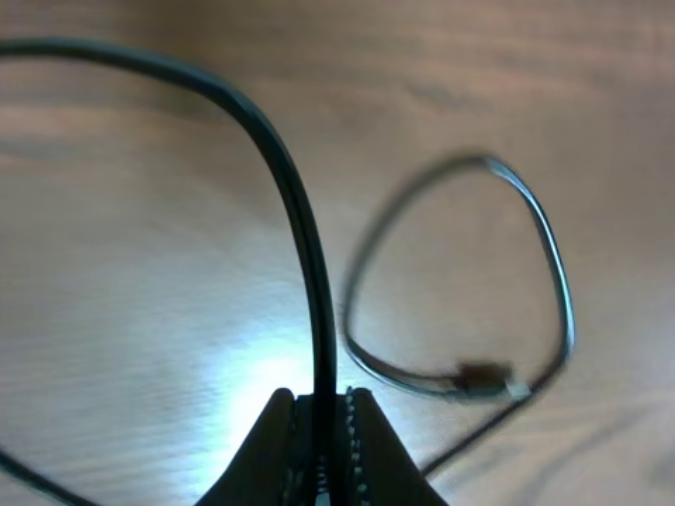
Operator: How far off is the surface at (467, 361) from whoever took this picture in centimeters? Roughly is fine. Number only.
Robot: 23
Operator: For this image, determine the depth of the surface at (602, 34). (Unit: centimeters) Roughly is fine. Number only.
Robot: 22
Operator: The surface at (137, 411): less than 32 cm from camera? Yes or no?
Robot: Yes.
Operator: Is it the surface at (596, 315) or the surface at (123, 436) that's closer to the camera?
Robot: surface at (123, 436)
